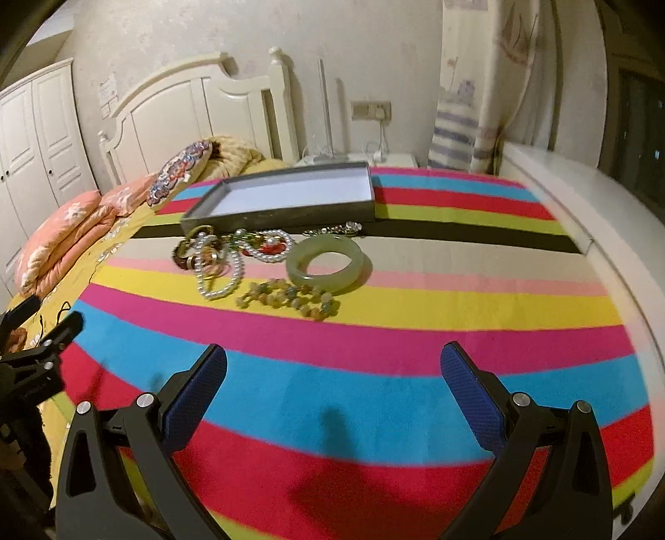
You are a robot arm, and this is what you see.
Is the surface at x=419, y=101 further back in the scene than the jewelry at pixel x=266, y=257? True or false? True.
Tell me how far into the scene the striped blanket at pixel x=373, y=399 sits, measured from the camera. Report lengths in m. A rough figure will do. 0.16
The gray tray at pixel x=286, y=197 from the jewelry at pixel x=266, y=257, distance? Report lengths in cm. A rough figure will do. 16
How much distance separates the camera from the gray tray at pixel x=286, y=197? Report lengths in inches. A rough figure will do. 16
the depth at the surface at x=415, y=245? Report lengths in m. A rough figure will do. 0.29
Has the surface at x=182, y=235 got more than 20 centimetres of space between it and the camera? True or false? True.
